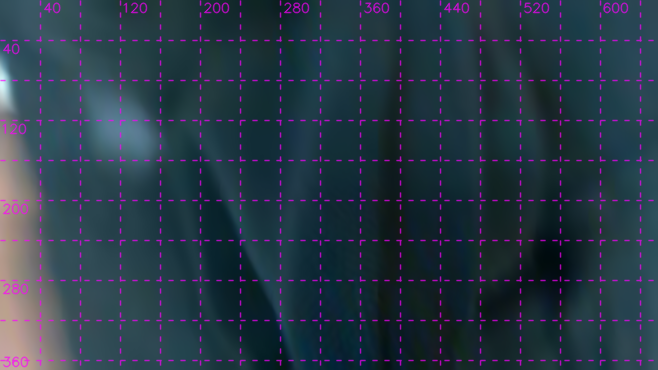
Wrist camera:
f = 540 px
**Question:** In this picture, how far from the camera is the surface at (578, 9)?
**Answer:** About 19.3 centimetres

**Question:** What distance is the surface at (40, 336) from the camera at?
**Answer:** About 23.6 centimetres

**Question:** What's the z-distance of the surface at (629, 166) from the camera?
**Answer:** About 18.2 centimetres

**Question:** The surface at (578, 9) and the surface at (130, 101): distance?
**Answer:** About 18.4 centimetres

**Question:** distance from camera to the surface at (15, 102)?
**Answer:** About 23.9 centimetres

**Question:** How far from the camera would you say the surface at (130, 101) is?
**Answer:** About 22.7 centimetres

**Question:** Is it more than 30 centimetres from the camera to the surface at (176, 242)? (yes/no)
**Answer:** No

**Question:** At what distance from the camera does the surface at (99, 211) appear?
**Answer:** About 22.8 centimetres

